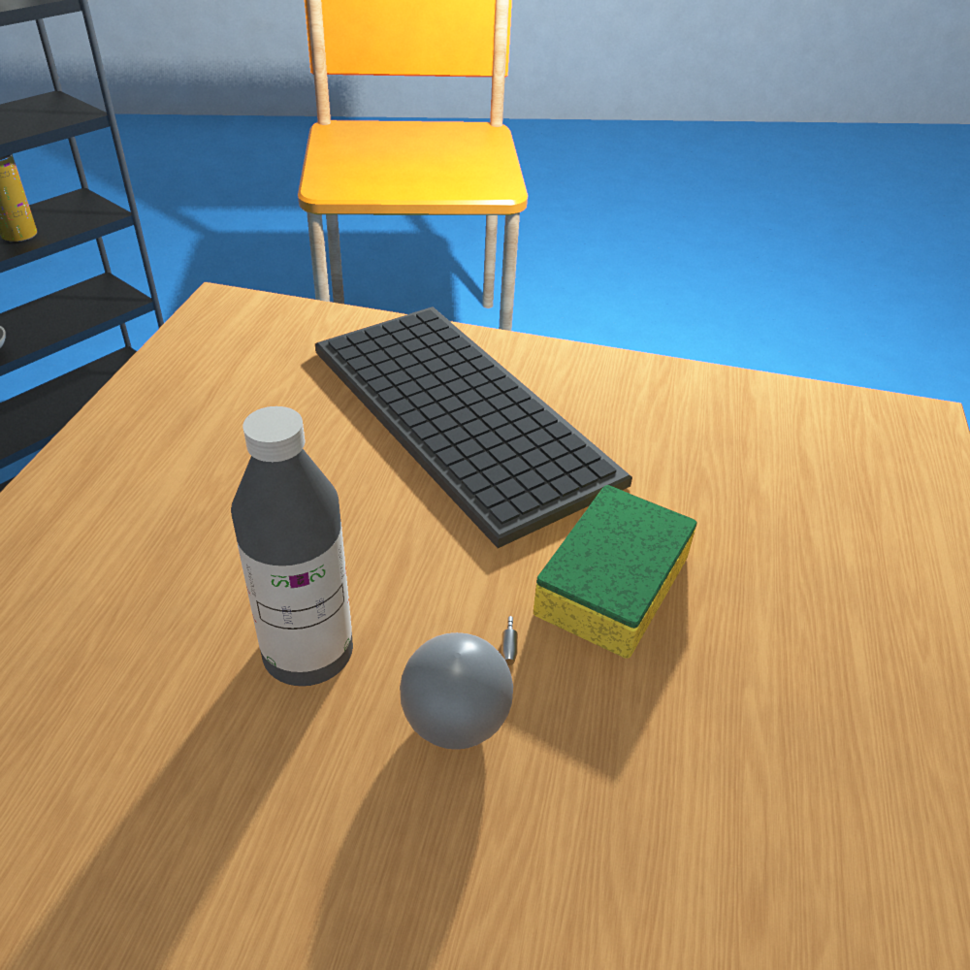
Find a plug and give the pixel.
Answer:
(509, 643)

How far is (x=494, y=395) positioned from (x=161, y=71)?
2.920 m

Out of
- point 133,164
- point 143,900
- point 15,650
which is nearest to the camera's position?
point 143,900

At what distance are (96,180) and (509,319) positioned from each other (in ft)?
5.427

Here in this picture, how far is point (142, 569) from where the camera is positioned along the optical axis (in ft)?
2.040

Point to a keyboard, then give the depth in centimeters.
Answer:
(471, 424), 73.3 centimeters

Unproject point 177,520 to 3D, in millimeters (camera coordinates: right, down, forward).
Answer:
(-231, 27, 660)

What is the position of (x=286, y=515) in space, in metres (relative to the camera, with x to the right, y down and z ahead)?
(-0.105, 0.016, 0.464)

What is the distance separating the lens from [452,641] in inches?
19.88

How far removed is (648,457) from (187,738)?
1.368 ft

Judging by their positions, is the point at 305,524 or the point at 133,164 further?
the point at 133,164

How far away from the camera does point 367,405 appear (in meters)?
0.766

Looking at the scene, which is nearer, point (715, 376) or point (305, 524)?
point (305, 524)

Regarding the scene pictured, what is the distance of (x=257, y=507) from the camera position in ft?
1.521

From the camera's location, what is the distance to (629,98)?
10.714ft

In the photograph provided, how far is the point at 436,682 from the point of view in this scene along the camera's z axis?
48.8cm

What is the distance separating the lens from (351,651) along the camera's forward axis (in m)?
0.573

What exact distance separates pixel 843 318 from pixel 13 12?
1933 millimetres

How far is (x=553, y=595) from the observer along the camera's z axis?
0.579 meters
